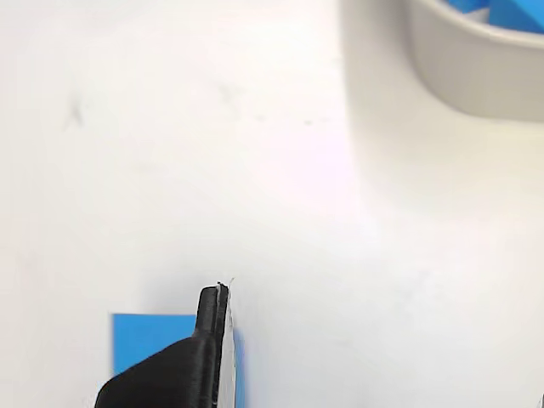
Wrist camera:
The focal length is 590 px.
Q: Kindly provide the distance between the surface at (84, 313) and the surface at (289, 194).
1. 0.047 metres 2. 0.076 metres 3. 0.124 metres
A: 3
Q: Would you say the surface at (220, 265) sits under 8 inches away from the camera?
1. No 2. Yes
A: 1
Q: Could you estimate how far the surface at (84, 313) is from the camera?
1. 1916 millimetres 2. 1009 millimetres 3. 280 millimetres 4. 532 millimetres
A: 3
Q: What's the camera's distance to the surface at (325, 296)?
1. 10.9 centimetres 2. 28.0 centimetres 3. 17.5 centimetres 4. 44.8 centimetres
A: 2
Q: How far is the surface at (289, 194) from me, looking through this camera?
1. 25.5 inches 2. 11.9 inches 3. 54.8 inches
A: 2
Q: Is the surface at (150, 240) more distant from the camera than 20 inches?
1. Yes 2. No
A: 2
